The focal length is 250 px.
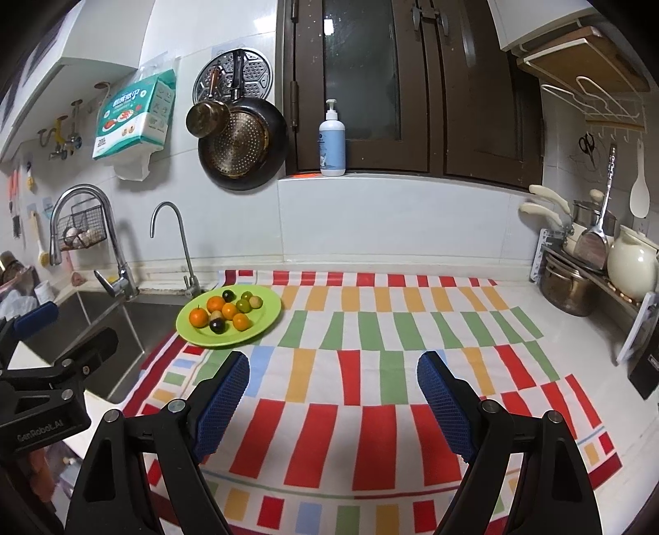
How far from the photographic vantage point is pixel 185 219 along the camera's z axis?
589 mm

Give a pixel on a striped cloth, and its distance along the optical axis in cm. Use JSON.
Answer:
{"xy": [391, 329], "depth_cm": 44.0}

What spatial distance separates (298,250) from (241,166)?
0.248 m

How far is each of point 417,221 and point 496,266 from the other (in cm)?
26.6

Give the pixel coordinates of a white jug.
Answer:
(630, 268)

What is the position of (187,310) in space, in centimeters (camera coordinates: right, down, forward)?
(-30.5, 5.8, 46.7)

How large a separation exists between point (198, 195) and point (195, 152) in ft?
0.372

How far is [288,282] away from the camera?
614mm

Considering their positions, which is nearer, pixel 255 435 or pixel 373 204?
pixel 255 435

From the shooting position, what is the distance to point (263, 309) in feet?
1.619

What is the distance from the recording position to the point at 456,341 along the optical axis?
397 millimetres

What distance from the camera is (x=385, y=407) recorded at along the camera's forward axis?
0.954ft

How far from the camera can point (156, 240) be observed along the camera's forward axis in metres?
0.620

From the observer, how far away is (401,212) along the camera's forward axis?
0.563 metres

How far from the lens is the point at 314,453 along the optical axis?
9.27 inches

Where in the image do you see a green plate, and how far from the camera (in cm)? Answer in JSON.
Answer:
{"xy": [266, 317], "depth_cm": 45.8}

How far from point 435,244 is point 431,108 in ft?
1.178

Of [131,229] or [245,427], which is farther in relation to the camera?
[131,229]

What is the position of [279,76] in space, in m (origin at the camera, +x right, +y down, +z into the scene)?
(-0.129, -0.495, 0.449)

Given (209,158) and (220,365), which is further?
(209,158)
